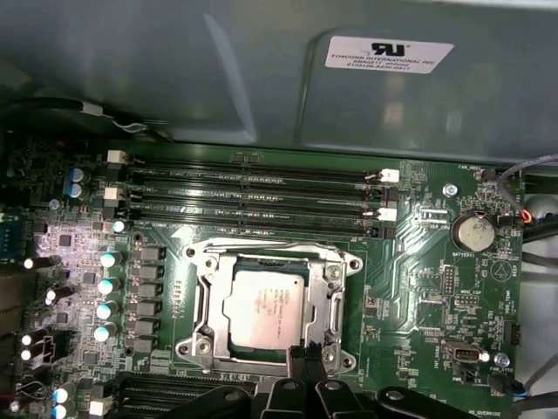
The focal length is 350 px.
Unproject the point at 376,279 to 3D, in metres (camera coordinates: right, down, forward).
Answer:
(0.056, 0.037, 0.198)

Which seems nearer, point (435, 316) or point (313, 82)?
point (313, 82)

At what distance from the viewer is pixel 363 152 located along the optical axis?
0.196 meters

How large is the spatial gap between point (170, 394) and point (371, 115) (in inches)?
7.10

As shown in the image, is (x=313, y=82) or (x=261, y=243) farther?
(x=261, y=243)

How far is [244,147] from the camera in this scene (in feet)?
0.659

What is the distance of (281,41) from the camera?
3.48 inches

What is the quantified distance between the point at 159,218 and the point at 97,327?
0.071m

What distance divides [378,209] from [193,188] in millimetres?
104

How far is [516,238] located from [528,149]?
2.16 inches

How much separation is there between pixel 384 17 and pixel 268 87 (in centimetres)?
5.1

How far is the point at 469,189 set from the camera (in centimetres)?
19.8

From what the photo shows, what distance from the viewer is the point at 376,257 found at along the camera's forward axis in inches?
7.80

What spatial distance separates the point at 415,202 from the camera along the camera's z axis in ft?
0.653

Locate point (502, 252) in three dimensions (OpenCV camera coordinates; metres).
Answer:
(0.130, 0.022, 0.197)

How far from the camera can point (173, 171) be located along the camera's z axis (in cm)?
19.9

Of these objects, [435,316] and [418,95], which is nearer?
[418,95]

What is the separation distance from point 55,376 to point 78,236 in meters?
0.083

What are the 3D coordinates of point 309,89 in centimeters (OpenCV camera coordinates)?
(1.1, -4.3, 11.7)

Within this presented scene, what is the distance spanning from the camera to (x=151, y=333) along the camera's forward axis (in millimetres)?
191

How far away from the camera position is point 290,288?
7.49 inches
